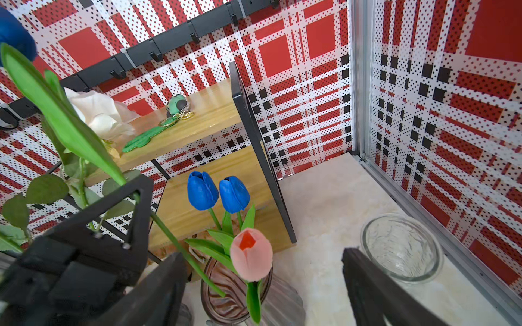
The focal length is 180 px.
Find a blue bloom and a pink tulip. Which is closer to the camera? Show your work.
Blue bloom: pixel (234, 194), depth ≈ 21.8 cm
Pink tulip: pixel (252, 272), depth ≈ 13.9 cm
Comparison: 13.9 < 21.8
Closer: pink tulip
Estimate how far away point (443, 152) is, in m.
0.357
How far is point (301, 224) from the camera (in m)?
0.486
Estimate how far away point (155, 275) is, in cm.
7.4
